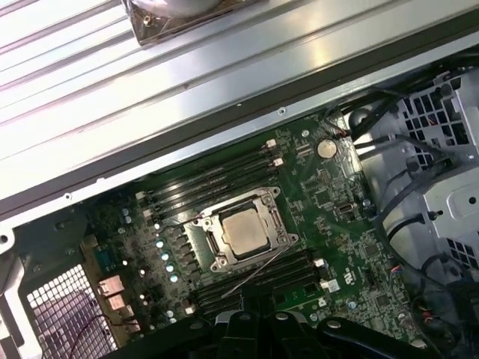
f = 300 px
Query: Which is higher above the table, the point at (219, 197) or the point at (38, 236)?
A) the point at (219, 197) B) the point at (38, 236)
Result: B
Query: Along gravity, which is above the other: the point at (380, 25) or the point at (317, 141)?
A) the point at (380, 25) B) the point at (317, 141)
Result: B
